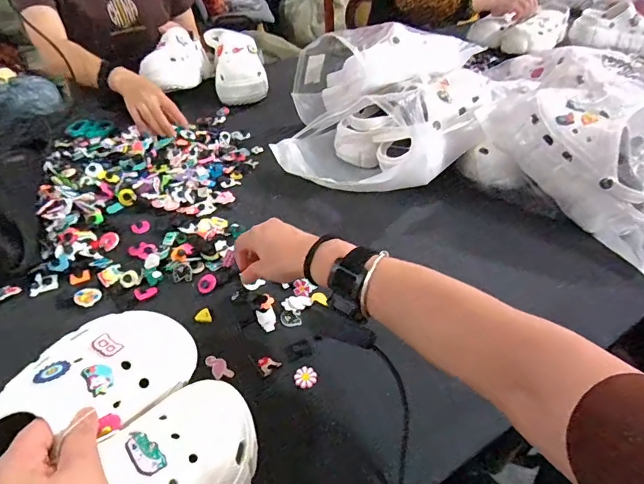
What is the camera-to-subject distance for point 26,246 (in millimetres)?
573

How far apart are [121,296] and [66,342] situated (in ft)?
0.545

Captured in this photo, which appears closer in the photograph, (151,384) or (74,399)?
(74,399)

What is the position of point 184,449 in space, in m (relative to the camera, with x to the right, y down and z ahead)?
(-0.109, 0.164, 0.341)

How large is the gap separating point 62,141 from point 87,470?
70.2 centimetres

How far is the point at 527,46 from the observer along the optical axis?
1.128 metres

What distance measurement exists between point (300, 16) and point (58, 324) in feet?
8.578

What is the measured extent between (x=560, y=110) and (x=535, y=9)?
2.175 ft

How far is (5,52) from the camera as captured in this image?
2002mm

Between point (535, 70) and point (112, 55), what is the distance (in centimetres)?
96.0

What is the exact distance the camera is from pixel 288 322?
0.528 m

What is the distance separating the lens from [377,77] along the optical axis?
729mm

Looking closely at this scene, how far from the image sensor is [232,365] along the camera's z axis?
0.489m

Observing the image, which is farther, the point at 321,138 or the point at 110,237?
the point at 321,138

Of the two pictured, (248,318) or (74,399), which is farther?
(248,318)

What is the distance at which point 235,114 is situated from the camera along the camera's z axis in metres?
0.912

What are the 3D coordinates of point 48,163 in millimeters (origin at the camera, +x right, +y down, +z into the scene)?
(-460, -131, 724)

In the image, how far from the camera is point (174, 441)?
13.54 inches

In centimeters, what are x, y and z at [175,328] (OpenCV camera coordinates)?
(-14.7, 8.6, 43.1)

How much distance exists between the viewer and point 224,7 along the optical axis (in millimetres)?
2252

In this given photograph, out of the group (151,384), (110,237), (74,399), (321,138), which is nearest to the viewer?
(74,399)

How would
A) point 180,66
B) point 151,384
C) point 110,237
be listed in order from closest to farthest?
point 151,384 → point 110,237 → point 180,66

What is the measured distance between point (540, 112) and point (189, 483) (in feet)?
2.071
